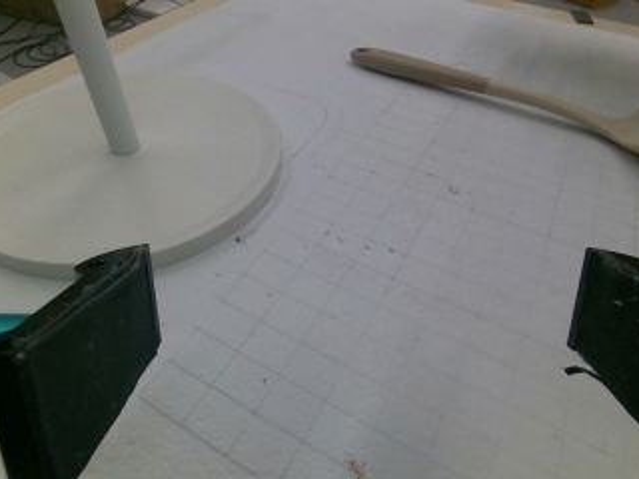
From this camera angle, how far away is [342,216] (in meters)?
0.273

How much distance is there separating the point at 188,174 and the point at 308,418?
0.169 meters

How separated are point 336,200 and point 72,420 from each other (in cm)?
23.1

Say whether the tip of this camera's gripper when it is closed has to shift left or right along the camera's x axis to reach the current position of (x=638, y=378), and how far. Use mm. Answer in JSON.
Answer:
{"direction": "right", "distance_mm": 49}

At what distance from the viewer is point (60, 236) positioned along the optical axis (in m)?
0.236

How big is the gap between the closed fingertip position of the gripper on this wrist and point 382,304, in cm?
11.8

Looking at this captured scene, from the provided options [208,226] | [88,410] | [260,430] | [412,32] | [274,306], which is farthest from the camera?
[412,32]

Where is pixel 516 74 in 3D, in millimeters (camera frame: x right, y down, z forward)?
(193, -162, 423)

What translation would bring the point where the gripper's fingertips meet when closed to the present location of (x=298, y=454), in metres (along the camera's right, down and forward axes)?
(-0.018, 0.078, 0.059)

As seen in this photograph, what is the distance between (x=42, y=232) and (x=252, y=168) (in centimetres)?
12.6

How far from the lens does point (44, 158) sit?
0.926ft

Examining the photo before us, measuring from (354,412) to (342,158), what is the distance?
0.186 meters

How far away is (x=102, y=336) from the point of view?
71mm

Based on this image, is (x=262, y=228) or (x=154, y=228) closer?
(x=154, y=228)

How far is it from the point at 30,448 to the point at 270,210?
22.4 centimetres

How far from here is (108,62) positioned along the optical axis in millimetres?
251

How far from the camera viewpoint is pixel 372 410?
186 millimetres

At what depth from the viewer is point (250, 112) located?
0.331m

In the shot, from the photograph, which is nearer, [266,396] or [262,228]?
[266,396]

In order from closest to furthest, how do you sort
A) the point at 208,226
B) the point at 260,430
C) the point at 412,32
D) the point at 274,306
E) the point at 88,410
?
the point at 88,410
the point at 260,430
the point at 274,306
the point at 208,226
the point at 412,32

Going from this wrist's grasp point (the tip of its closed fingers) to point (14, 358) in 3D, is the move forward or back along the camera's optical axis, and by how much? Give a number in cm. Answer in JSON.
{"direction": "back", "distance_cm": 6.1}

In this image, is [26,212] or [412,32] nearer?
[26,212]

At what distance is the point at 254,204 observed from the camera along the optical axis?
267 mm

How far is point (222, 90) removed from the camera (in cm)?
35.3

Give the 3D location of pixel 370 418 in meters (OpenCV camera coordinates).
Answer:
(0.022, 0.076, 0.184)

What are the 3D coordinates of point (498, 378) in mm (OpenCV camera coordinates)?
(82, 64, 199)

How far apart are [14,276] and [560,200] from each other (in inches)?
13.13
